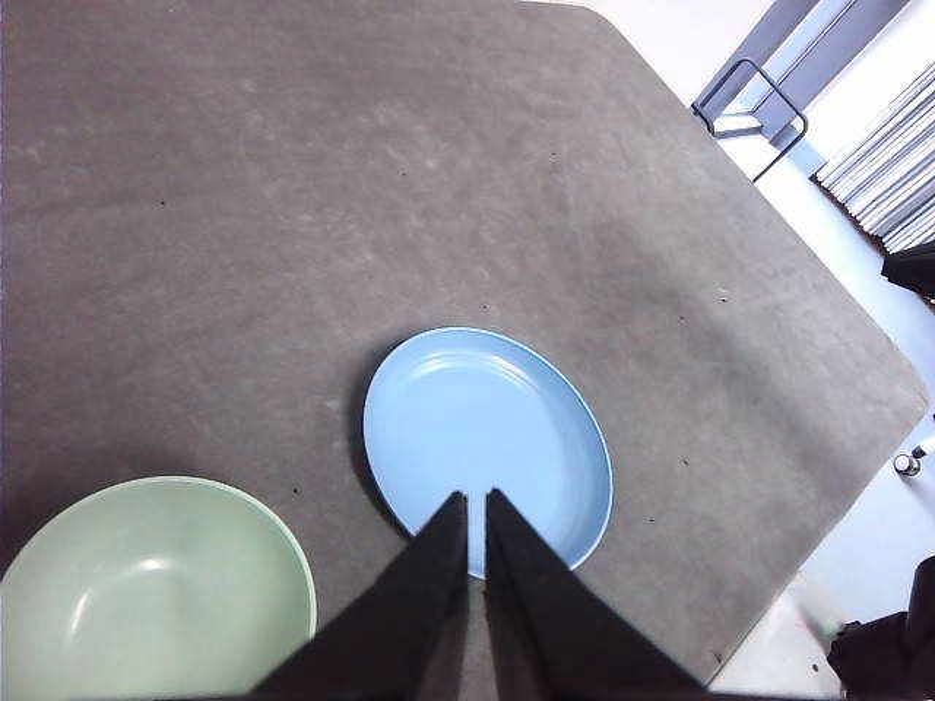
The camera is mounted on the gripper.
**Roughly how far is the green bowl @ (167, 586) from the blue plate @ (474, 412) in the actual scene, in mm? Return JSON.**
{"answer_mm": 237}

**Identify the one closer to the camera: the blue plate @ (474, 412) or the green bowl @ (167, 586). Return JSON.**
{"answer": "green bowl"}

